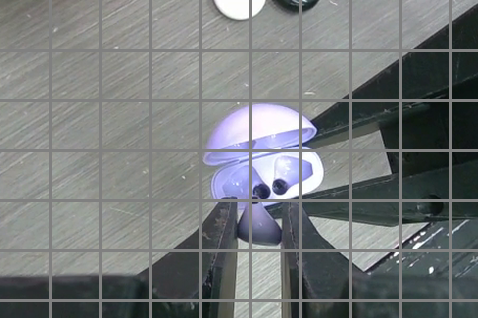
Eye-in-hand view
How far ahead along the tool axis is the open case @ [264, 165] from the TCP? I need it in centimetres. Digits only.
2.7
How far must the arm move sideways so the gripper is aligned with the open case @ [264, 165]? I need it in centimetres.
right by 0.3
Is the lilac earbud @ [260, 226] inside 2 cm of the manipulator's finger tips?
Yes.
